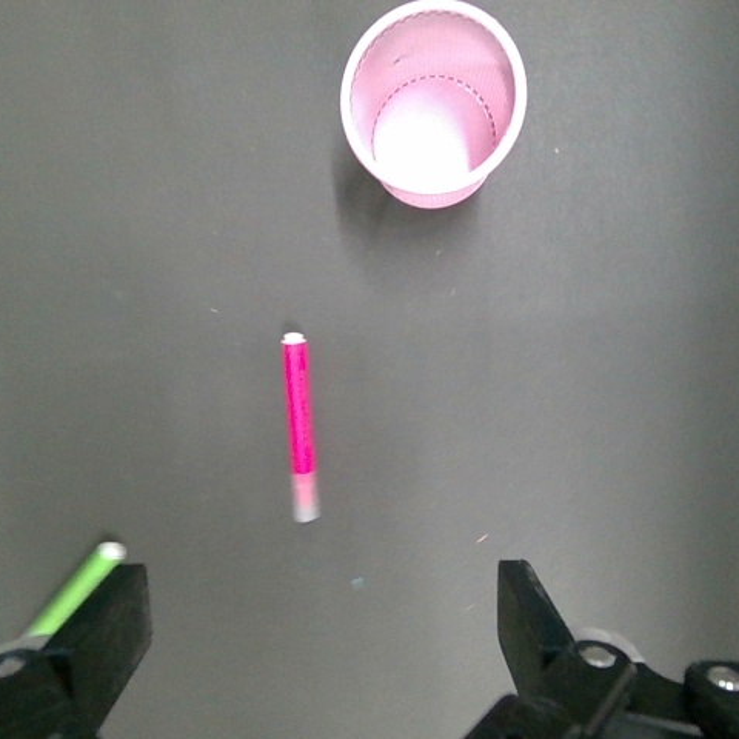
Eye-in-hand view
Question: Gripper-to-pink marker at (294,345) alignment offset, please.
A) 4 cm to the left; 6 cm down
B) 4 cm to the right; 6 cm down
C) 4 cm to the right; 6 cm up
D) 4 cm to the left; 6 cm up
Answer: D)

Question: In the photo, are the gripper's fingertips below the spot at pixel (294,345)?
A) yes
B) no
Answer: A)

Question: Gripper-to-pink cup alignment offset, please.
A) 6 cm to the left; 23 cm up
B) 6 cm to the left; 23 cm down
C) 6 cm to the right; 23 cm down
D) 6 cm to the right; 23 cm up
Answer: D)

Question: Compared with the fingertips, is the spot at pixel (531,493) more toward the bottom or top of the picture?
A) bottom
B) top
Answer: B)

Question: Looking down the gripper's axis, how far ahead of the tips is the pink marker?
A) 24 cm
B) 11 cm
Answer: A)

